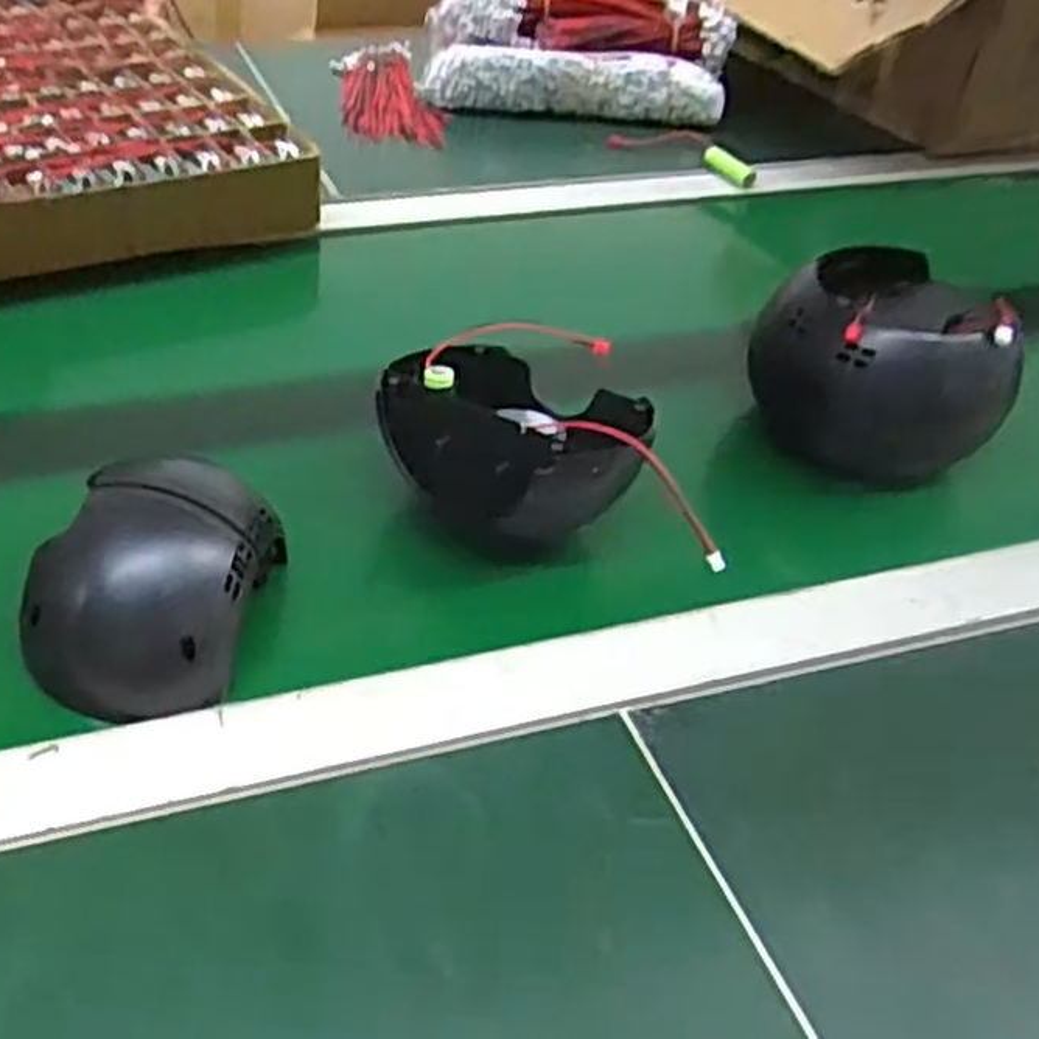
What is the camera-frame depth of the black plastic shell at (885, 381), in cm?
56.2
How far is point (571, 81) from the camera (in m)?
0.908
